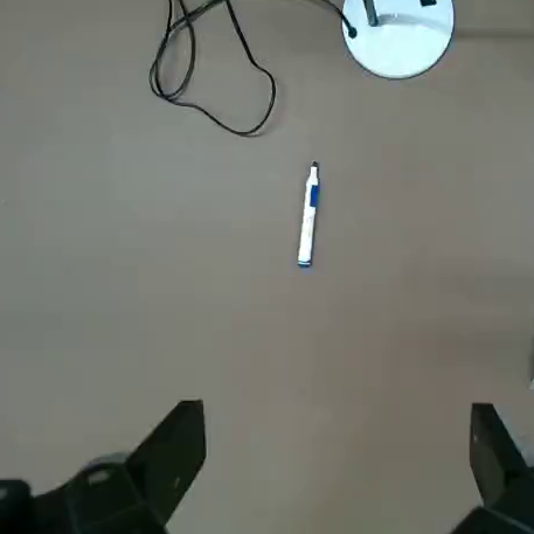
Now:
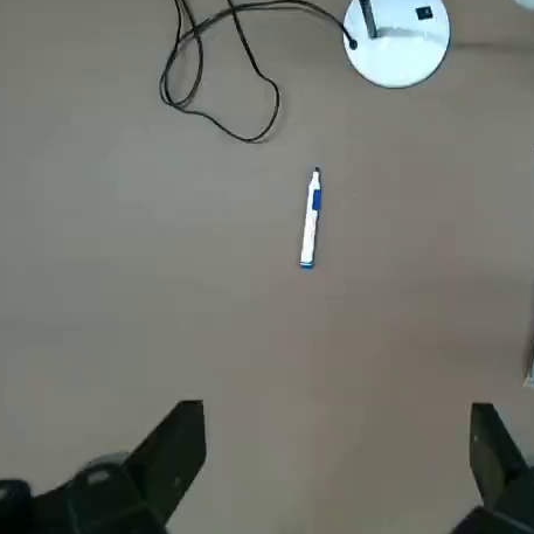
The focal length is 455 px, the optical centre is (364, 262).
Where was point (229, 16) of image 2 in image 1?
[222, 3]
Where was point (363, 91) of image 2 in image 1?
[364, 82]
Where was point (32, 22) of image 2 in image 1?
[14, 9]
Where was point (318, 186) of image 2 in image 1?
[316, 181]
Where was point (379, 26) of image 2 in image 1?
[379, 13]
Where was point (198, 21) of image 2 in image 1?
[189, 8]
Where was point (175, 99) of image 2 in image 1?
[166, 91]
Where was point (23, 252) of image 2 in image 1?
[9, 251]
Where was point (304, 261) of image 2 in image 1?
[301, 260]
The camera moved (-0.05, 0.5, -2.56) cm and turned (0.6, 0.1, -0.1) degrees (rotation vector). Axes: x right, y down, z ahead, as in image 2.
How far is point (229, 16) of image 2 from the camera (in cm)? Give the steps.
In image 1: (222, 3)
Lens distortion: small
With the camera's turn undone = (222, 3) rotated by (-0.6, -0.1, 0.1) degrees = (222, 9)
Parallax in x = 222 - 229 = -7 px, too small to triangulate
Depth ~ 59.7 cm
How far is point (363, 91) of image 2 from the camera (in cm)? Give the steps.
In image 1: (364, 82)
Lens distortion: small
With the camera's turn undone = (364, 82) rotated by (-0.6, -0.1, 0.1) degrees = (364, 87)
Parallax in y = 87 - 91 = -4 px, too small to triangulate
Depth ~ 60.3 cm
